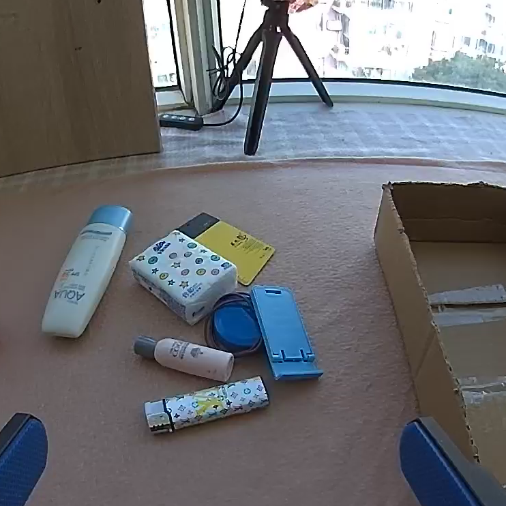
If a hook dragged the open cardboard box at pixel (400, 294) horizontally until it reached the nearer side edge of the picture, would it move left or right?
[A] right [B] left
A
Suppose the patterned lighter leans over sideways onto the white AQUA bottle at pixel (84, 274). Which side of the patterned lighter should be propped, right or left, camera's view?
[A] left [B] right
A
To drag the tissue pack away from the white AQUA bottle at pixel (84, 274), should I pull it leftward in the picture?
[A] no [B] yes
A
